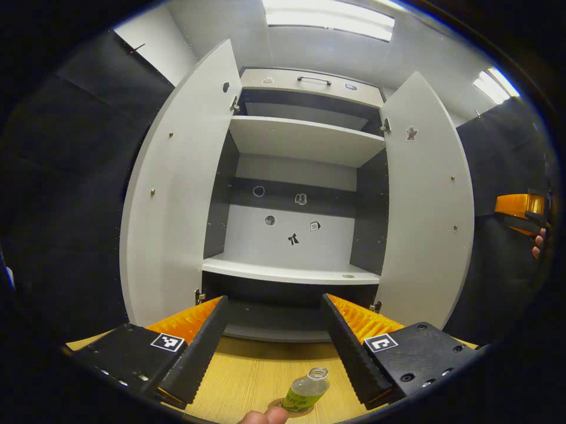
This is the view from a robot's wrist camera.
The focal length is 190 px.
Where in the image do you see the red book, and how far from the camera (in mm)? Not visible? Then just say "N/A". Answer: N/A
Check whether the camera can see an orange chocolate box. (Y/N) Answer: N.
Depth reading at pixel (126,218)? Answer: 154 millimetres.
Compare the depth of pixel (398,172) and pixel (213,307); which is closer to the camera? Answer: Pixel (213,307).
